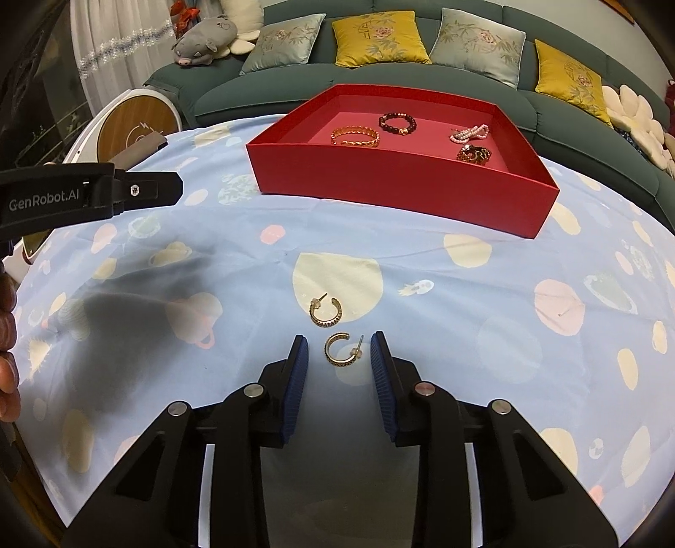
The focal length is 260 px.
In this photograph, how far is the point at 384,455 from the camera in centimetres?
9.2

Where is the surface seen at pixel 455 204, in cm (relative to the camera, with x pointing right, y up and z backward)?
(8.4, 4.9, -16.8)

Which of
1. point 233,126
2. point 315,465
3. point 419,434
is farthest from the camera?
point 233,126

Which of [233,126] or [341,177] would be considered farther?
[233,126]

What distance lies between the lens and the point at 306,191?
203 millimetres

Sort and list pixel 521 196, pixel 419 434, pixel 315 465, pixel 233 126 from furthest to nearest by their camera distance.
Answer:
pixel 233 126
pixel 521 196
pixel 315 465
pixel 419 434

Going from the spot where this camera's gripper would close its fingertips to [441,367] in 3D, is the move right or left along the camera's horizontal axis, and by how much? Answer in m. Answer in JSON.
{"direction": "right", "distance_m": 0.050}

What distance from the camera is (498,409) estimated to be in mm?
62

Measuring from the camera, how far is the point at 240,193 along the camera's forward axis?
0.228 metres

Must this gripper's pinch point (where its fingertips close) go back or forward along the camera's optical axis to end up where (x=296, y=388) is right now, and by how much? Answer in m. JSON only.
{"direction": "back", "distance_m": 0.036}

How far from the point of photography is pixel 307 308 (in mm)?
144

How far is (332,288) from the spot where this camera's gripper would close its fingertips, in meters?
0.034

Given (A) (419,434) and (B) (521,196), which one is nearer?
(A) (419,434)

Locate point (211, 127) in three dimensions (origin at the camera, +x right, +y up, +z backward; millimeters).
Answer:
(-227, 262, -373)

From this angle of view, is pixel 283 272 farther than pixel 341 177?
No

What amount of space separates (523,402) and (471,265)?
0.091 m

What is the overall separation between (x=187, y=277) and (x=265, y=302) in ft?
0.232

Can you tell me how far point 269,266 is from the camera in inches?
6.51

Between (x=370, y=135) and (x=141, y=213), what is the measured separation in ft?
0.962

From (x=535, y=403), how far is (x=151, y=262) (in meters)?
0.287

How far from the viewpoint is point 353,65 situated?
85.2 cm

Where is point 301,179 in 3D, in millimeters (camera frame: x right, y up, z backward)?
(-29, 74, -195)

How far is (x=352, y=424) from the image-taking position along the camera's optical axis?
0.102 metres

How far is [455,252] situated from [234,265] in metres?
0.150

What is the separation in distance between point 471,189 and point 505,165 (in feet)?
0.469

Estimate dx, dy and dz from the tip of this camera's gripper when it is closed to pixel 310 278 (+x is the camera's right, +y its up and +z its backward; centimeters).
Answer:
(-1.8, 3.4, -2.6)

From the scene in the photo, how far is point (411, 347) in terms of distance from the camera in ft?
0.405
